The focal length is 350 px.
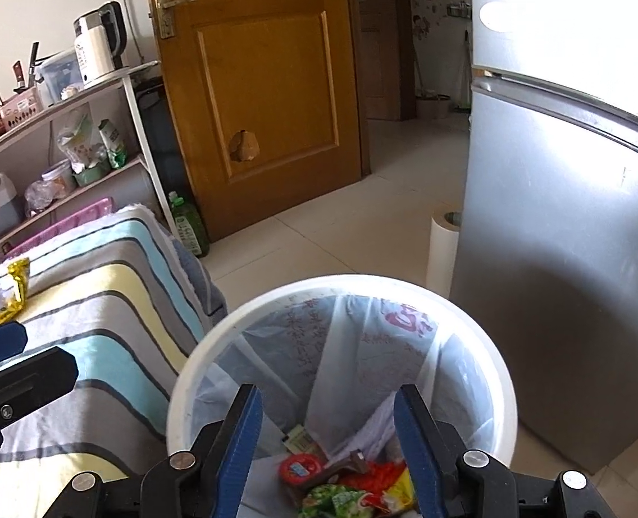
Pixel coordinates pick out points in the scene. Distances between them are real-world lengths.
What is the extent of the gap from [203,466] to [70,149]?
1.276 m

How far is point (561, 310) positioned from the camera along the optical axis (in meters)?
0.416

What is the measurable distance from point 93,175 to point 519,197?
1.280 meters

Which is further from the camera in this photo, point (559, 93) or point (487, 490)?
point (559, 93)

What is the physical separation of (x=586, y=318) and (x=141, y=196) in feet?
4.945

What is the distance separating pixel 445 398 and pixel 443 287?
604 mm

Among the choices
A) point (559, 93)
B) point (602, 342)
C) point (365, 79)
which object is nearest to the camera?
point (559, 93)

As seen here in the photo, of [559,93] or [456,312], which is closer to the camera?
[456,312]

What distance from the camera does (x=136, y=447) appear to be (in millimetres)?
189

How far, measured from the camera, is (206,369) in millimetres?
252

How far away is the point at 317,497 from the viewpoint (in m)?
0.251

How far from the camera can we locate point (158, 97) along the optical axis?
3.953ft

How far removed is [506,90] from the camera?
15.08 inches

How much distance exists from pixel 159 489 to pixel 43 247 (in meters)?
0.492

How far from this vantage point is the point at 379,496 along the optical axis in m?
0.245

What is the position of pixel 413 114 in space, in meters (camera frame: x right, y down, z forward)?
(0.774, -1.243, 2.671)

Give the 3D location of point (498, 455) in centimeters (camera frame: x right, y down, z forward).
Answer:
(10.6, 11.1, 15.7)

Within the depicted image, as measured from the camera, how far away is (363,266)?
108.6 centimetres

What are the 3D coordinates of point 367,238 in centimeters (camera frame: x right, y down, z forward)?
(17.0, -7.3, 121.5)

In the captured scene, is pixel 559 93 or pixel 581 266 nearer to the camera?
pixel 559 93

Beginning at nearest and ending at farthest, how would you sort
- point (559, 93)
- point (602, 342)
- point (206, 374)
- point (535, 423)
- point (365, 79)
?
point (206, 374) < point (559, 93) < point (602, 342) < point (535, 423) < point (365, 79)

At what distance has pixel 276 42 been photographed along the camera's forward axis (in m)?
1.081

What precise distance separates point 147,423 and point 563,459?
29.17 inches
